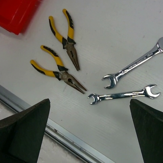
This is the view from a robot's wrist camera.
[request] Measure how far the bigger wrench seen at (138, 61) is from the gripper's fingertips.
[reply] 0.184 m
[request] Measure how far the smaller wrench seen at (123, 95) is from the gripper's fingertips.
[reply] 0.151 m
